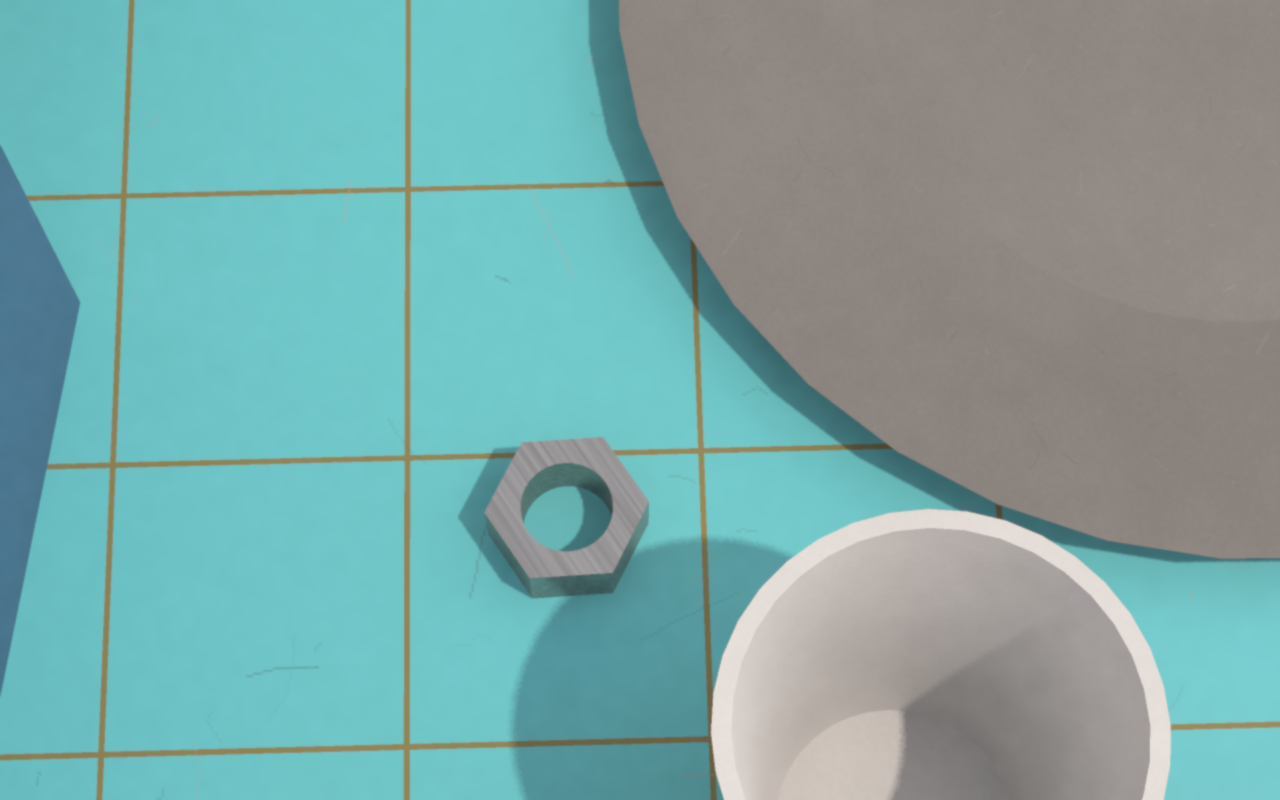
How much distance separates the camera from the nut at 551,473?
Answer:
49.7 centimetres
What depth does the camera see the spot at pixel 976,275 at?
Answer:
51.3 centimetres
Need depth of the spot at pixel 862,629 from the camera.
Answer:
45.1 centimetres
